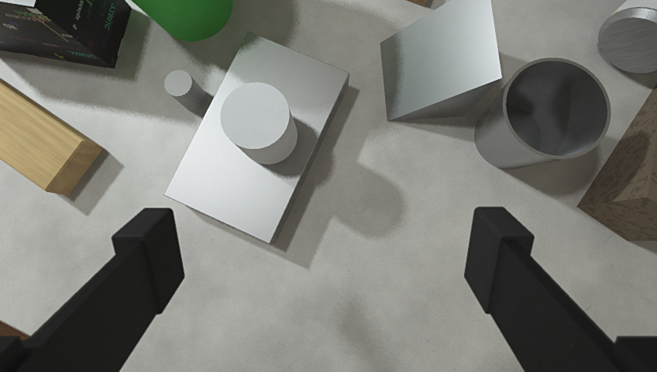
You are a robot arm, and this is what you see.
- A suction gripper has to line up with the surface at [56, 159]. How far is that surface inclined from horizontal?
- 0 deg
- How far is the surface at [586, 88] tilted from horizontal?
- 84 deg
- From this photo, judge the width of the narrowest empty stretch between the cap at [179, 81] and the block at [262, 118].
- 0.5 inches
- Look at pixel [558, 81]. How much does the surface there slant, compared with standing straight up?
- 6 deg
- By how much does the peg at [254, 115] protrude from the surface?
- 1.6 inches
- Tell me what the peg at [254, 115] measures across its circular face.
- 1.6 inches
